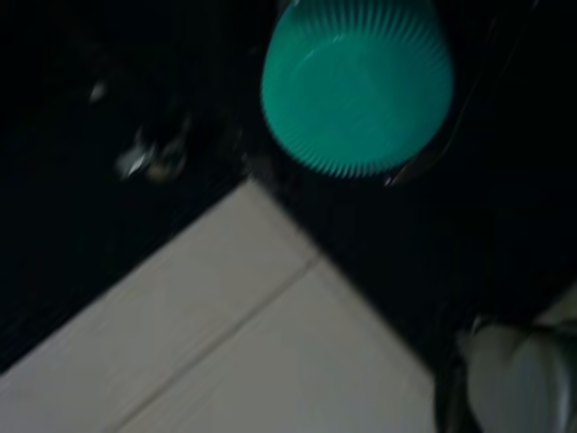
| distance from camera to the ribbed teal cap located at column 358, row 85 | 7 cm |
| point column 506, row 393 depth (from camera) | 29 cm |
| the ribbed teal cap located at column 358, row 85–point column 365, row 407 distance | 59 cm |
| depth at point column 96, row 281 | 71 cm |
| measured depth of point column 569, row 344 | 25 cm |
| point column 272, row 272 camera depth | 66 cm |
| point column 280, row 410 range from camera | 58 cm |
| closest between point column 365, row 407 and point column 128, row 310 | point column 365, row 407 |
